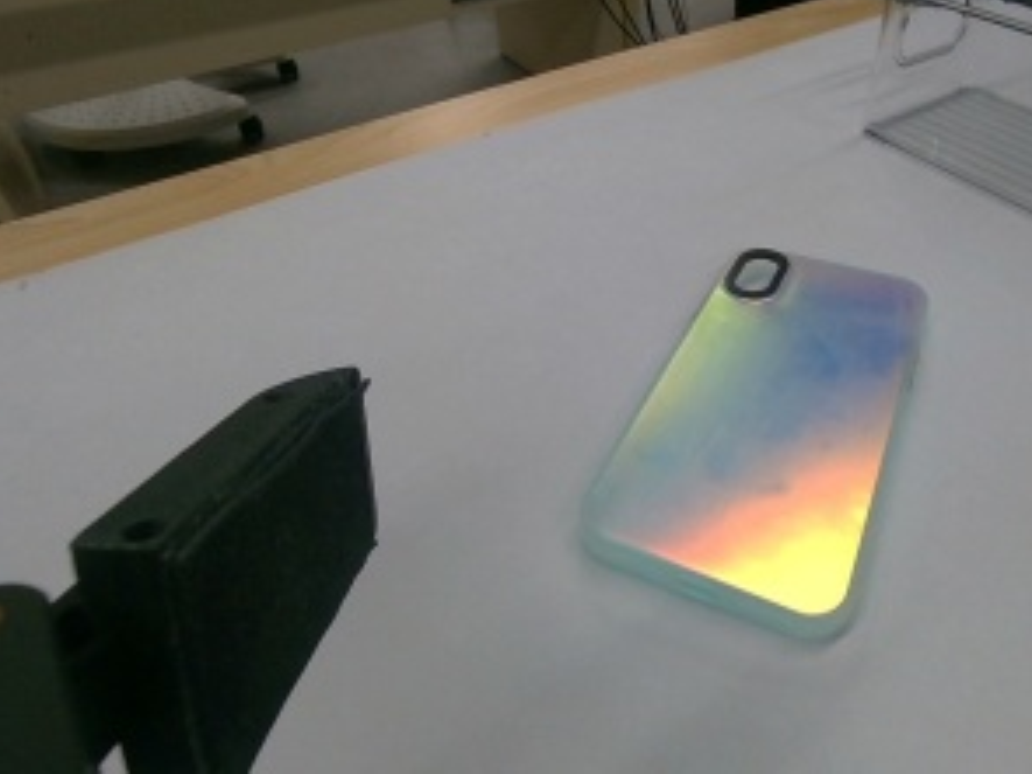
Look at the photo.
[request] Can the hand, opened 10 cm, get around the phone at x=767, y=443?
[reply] Yes.
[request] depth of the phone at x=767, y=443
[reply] 231 mm.
